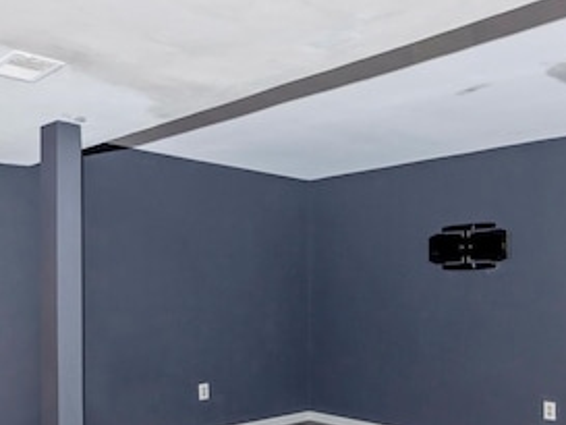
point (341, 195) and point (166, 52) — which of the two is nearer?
point (166, 52)

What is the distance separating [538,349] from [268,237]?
2.64 m

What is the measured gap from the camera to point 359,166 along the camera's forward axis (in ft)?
19.5

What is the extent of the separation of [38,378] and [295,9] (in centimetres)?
367

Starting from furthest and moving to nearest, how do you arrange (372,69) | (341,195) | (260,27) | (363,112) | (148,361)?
(341,195), (148,361), (363,112), (372,69), (260,27)

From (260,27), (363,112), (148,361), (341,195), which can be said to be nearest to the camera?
(260,27)

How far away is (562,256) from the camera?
465 centimetres

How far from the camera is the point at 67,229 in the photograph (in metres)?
3.65

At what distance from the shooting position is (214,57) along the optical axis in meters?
2.79

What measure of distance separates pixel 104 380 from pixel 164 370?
1.69ft

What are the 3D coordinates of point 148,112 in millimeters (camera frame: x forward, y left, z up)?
(3626, 692, 496)

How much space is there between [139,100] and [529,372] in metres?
3.29

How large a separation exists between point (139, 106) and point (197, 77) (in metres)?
0.57

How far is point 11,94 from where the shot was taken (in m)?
3.26

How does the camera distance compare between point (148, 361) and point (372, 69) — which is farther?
point (148, 361)

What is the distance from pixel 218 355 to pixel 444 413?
1984mm

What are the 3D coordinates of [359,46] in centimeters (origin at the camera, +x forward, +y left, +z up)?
(267, -30, 62)

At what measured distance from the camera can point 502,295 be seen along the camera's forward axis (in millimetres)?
4953

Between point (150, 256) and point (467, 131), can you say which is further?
point (150, 256)

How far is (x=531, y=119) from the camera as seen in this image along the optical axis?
4272 millimetres

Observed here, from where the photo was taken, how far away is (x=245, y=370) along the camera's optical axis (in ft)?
19.4

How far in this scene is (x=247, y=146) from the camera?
5.24 meters

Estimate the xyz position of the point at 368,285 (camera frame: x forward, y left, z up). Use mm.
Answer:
(5976, -770, -665)
